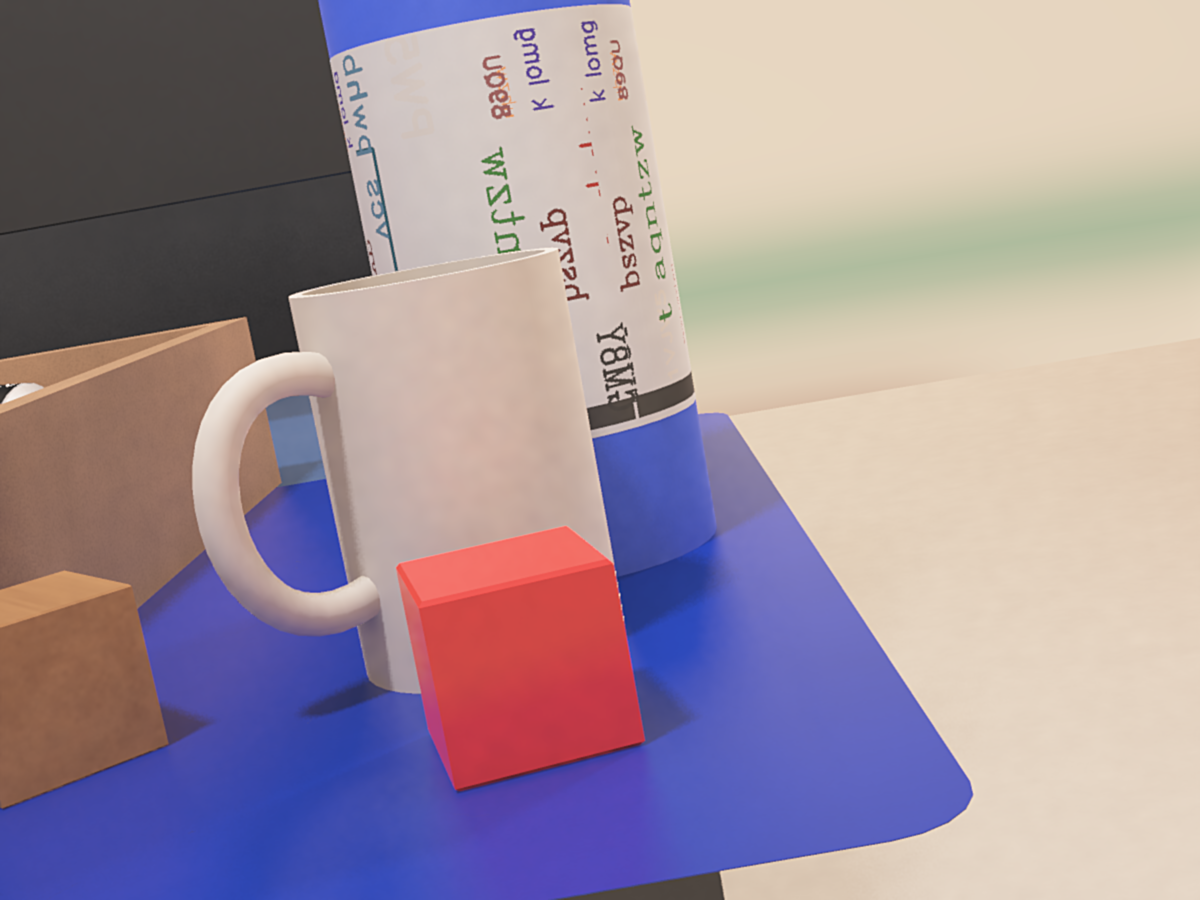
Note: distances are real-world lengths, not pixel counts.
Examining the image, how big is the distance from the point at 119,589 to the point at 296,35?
1.668ft

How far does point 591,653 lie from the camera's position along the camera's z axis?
0.308 meters

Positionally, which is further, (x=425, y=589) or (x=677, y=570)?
(x=677, y=570)

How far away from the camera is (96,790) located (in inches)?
13.54

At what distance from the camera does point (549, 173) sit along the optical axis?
42.6cm

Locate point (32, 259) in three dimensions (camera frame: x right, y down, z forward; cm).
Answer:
(-46.7, -15.7, 130.8)

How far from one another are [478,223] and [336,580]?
0.136 metres

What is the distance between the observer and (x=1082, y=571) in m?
2.719

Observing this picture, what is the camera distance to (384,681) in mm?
379

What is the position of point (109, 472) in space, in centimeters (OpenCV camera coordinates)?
(-15.6, 0.7, 50.6)

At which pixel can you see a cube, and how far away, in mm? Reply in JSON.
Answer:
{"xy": [520, 655], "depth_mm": 305}

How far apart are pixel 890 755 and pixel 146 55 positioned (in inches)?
25.35

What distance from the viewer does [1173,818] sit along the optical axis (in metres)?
1.768

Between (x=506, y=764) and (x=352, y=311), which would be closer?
(x=506, y=764)

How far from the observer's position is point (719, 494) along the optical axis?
52.7 centimetres

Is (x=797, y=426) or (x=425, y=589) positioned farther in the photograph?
(x=797, y=426)

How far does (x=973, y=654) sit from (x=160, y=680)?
2112 mm

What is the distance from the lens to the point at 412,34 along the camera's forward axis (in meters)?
0.420
